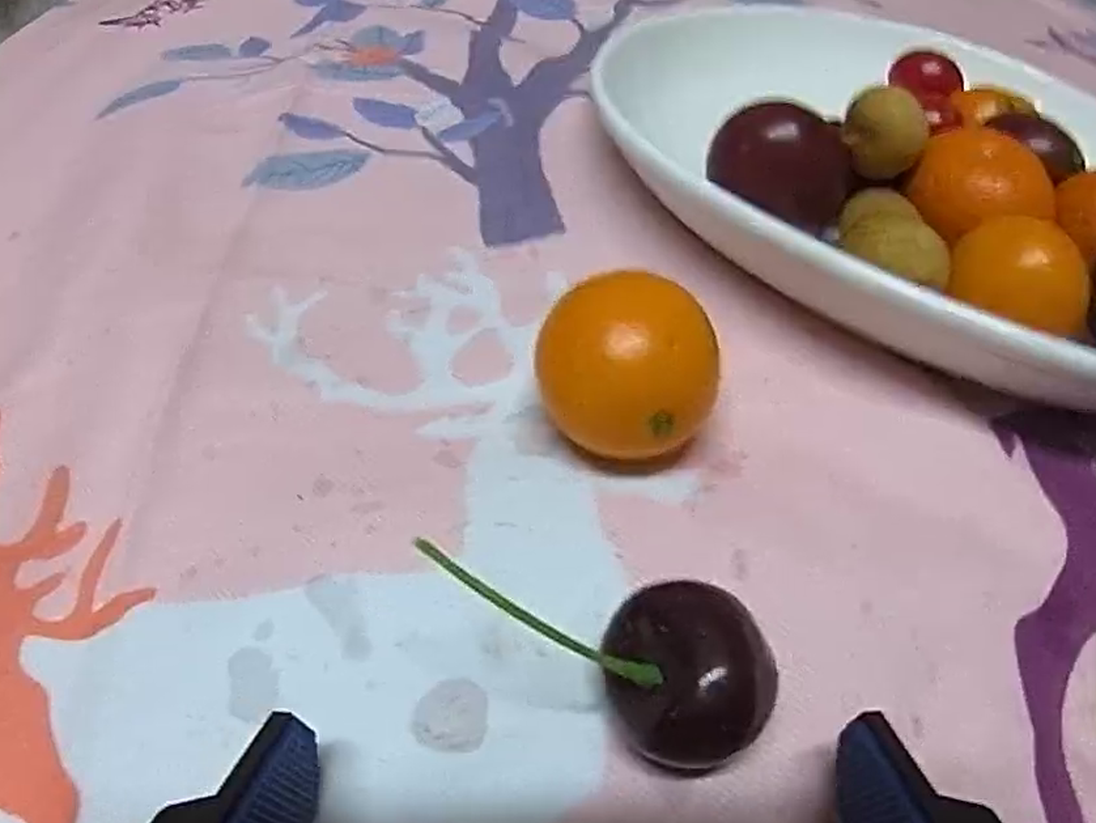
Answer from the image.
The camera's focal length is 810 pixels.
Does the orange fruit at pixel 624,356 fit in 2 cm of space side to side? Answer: nope
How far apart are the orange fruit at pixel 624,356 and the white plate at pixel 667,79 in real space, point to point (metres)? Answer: I get 0.168 m.
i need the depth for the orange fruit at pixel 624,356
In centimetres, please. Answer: Close to 14.7 cm.
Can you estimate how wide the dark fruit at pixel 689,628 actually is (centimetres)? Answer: roughly 2.5 cm
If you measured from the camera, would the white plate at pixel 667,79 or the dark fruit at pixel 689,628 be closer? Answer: The nearer one is the dark fruit.
